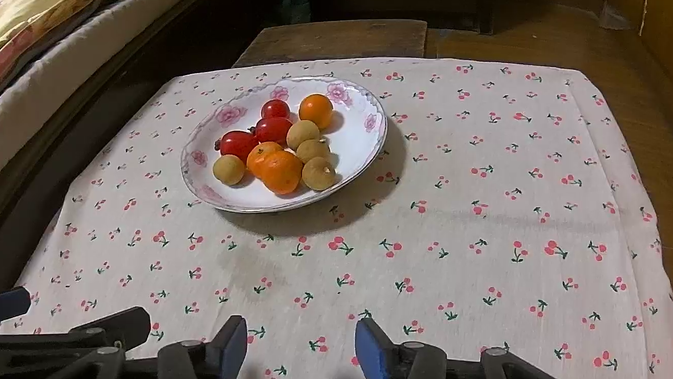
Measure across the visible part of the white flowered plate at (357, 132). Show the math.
True size: about 18.0 cm
Opposite edges: (181, 172), (385, 118)
Size in the image = sqrt((385 - 181)^2 + (172 - 118)^2) = 211 px
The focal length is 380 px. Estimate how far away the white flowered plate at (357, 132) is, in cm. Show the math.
Distance = focal length * true size / size in the image = 380 * 18.0 / 211 = 32.4 cm
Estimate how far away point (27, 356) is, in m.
0.102
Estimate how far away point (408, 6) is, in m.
0.911
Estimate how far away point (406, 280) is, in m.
0.249
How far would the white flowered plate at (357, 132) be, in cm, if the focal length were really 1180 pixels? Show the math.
Distance = focal length * true size / size in the image = 1180 * 18.0 / 211 = 100.7 cm
